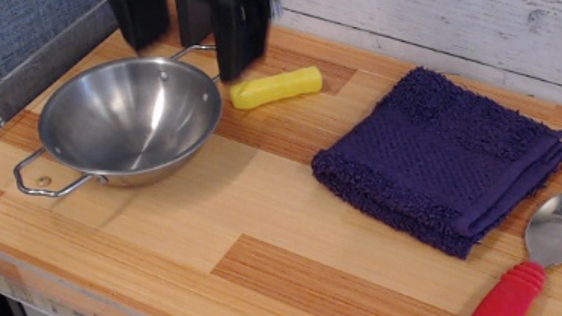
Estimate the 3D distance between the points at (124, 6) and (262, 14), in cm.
7.7
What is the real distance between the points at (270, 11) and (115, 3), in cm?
8.5
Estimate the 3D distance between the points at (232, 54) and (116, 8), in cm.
6.8
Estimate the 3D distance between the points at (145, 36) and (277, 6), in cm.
8.4
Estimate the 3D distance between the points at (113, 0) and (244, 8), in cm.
7.5
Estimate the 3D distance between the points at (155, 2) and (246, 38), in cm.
5.7
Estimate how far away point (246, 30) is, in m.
0.411
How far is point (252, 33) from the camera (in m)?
0.433
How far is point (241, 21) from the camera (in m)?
0.405
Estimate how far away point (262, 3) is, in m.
0.400
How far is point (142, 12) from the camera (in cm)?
44.6
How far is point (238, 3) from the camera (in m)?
0.398
